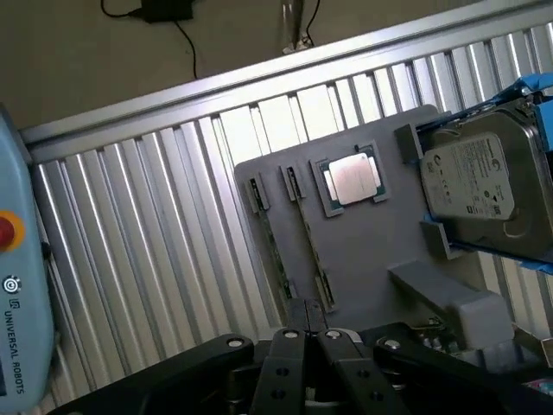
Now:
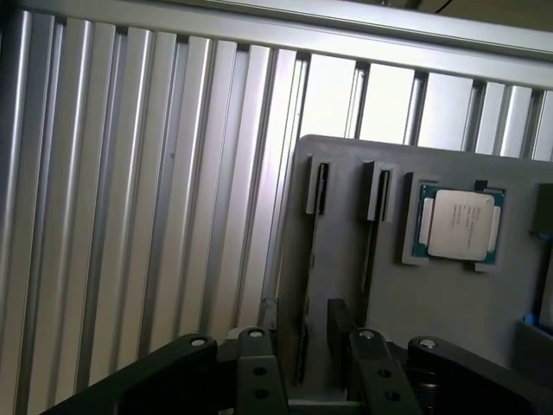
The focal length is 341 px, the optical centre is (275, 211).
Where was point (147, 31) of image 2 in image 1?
[115, 144]
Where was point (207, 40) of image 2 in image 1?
[153, 133]
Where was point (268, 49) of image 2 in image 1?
[192, 122]
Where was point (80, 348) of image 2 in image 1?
[158, 355]
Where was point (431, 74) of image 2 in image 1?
[298, 92]
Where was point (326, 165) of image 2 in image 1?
[252, 180]
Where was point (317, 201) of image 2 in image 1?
[258, 203]
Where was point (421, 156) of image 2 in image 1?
[313, 146]
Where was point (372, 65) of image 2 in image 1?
[260, 103]
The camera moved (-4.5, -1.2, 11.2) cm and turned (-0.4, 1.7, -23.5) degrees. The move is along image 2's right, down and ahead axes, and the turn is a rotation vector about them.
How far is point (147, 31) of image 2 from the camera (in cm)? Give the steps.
In image 1: (115, 144)
Lens distortion: small
Without the rotation = (115, 144) rotated by (0.4, -1.7, 23.5) degrees = (144, 79)
Parallax in y = 79 − 31 = 48 px
Pixels from centre = 79 − 211 = -132 px
Depth = (focal length × move down − pixels from centre × move ahead) / parallax = (341 × (-1.2) − (-132) × 11.2) / 48 = (-409.2 − (-1478.4)) / 48 = 1069.2 / 48 = 22.3 cm
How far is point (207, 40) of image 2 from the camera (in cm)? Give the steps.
In image 1: (153, 133)
Lens distortion: small
Without the rotation = (153, 133) rotated by (0.4, -1.7, 23.5) degrees = (184, 85)
Parallax in y = 85 − 40 = 45 px
Pixels from centre = 85 − 211 = -126 px
Depth = (focal length × move down − pixels from centre × move ahead) / parallax = (341 × (-1.2) − (-126) × 11.2) / 45 = (-409.2 − (-1411.2)) / 45 = 1002 / 45 = 22.3 cm
